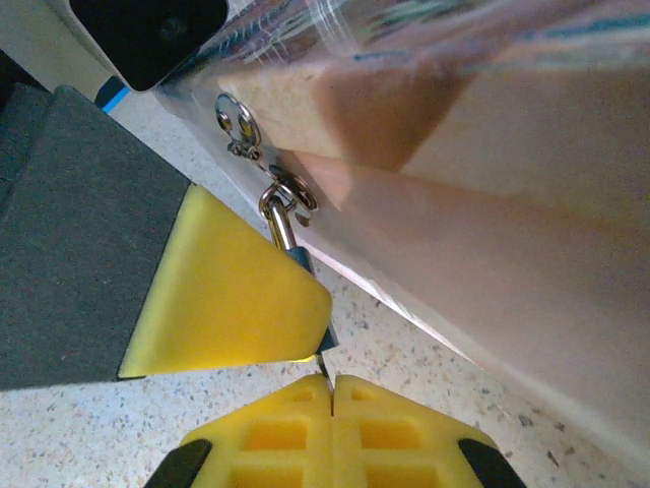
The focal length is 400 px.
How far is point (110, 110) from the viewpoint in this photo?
0.570 metres

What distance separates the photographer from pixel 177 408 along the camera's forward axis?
19.8 cm

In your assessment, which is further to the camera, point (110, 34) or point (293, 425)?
point (110, 34)

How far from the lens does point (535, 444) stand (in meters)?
0.122

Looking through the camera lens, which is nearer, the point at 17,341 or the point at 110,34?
the point at 17,341

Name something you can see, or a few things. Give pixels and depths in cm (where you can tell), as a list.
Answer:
- thin key (325, 370)
- padlock (276, 218): 9.8 cm
- latch (291, 193): 9.8 cm

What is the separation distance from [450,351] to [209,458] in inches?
4.45

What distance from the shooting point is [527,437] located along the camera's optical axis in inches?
4.88

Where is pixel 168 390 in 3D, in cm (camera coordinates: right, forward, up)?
(-8.3, 20.8, -7.5)

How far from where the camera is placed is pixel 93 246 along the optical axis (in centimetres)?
6.9

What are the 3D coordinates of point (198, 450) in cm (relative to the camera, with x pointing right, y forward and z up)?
(-2.0, 6.1, -3.1)

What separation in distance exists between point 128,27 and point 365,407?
116 mm

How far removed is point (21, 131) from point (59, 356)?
0.044 meters

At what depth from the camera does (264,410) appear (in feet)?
0.240

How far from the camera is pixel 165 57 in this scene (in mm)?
125

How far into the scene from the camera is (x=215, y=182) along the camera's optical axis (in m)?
0.304

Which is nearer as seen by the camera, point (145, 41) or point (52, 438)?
point (145, 41)

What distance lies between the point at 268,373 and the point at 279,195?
0.112m
